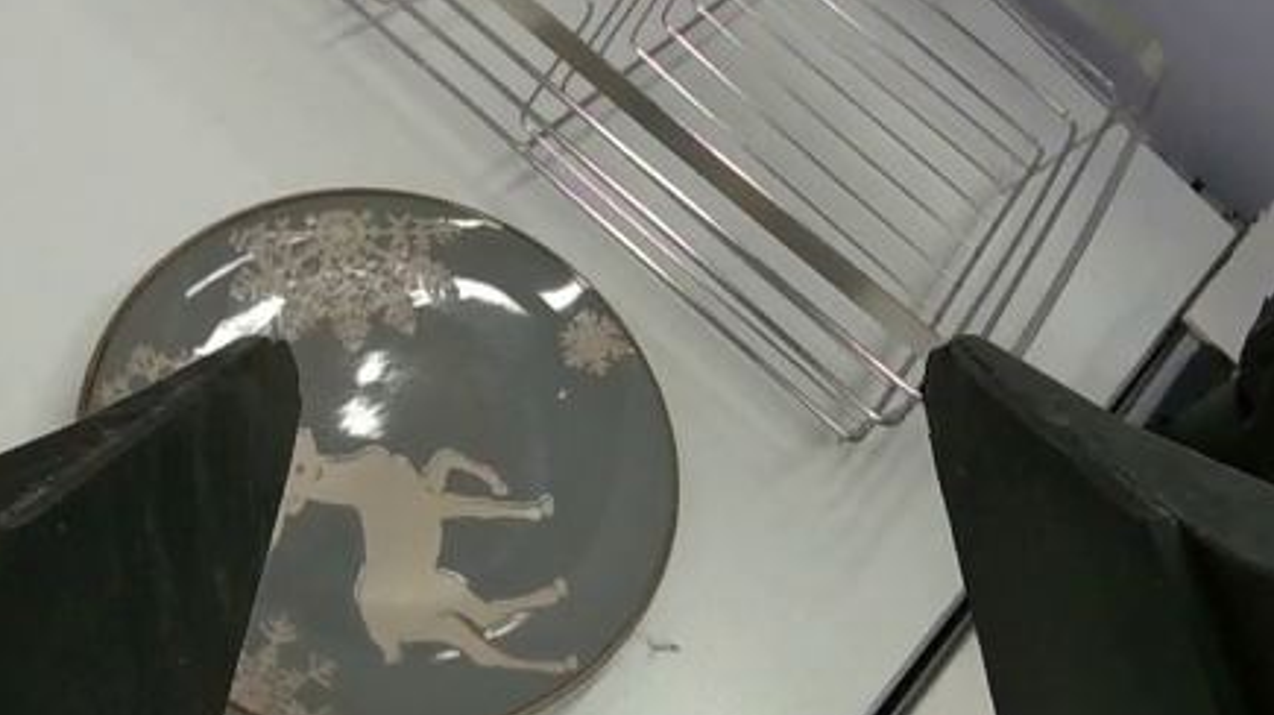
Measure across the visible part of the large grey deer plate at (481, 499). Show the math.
Real size ≈ 20.9 cm
Opposite edges: (271, 203), (529, 709)
Size in the image = √((529 − 271)² + (709 − 203)²) = 568 px
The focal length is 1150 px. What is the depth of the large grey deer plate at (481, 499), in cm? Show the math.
Depth = focal length × real size / size in the image = 1150 × 20.9 / 568 = 42.3 cm
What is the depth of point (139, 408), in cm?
11.1
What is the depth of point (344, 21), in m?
0.541
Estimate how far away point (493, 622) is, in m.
0.391
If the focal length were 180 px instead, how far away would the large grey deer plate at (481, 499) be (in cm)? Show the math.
Depth = focal length × real size / size in the image = 180 × 20.9 / 568 = 6.6 cm
